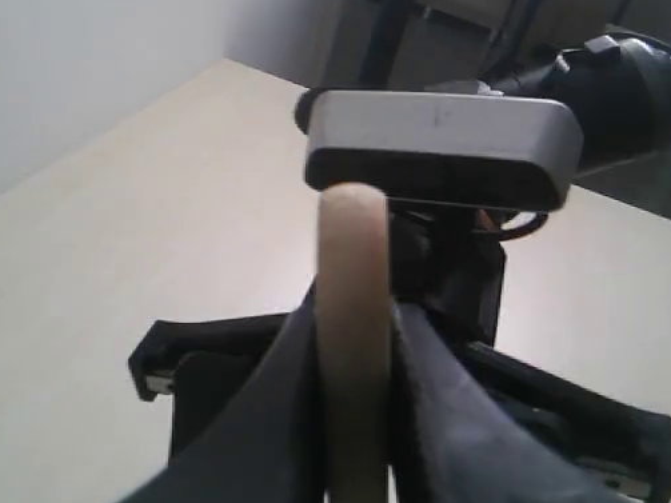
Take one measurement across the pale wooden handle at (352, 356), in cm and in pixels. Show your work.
True size: about 1.0 cm
Edges: (318, 356), (391, 356)
Size in pixels = 391 - 318 = 73 px
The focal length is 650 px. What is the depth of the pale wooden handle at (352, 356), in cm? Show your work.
Distance = focal length * true size / size in pixels = 650 * 1.0 / 73 = 8.9 cm
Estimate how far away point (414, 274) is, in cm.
20.1
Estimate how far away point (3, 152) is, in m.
0.546
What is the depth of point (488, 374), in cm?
18.4
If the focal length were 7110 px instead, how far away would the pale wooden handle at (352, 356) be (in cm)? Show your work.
Distance = focal length * true size / size in pixels = 7110 * 1.0 / 73 = 97.4 cm
